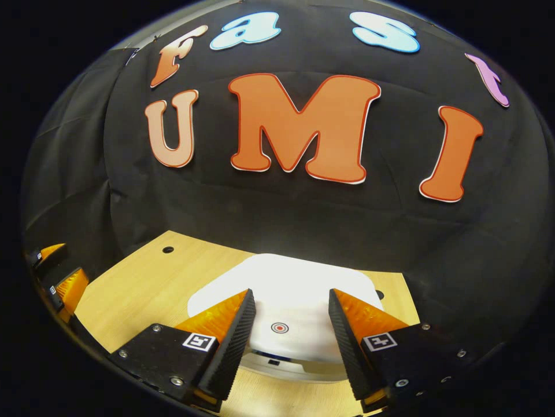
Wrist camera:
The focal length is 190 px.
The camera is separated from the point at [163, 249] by 0.667 m.
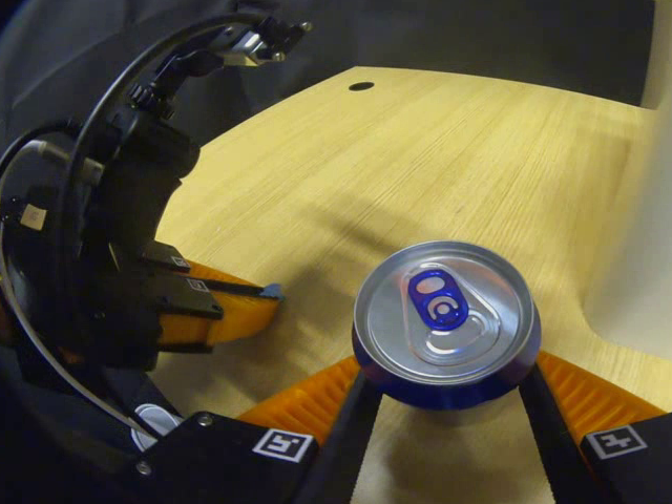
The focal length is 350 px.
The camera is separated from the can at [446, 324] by 0.100 m.
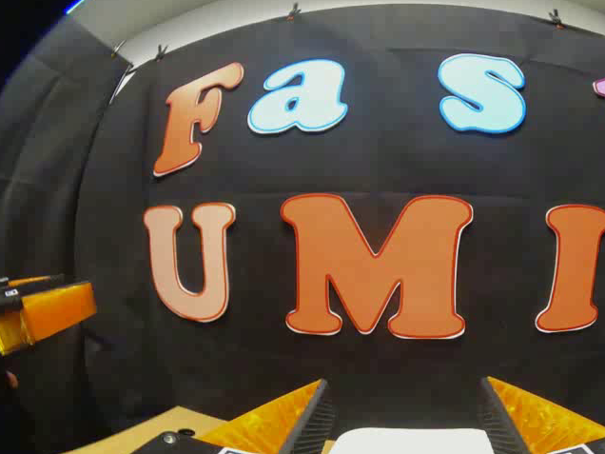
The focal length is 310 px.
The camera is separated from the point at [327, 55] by 0.574 m.
